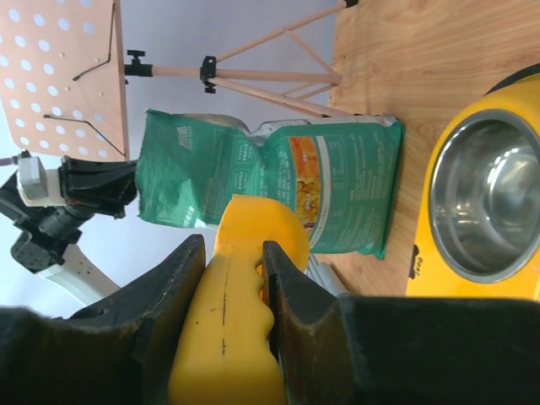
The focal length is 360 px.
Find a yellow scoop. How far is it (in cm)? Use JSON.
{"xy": [225, 367], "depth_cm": 6.8}
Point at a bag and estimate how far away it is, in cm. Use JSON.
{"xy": [315, 164], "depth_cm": 46.5}
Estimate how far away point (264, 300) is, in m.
0.100
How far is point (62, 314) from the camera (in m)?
1.050
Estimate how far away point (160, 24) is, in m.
0.883
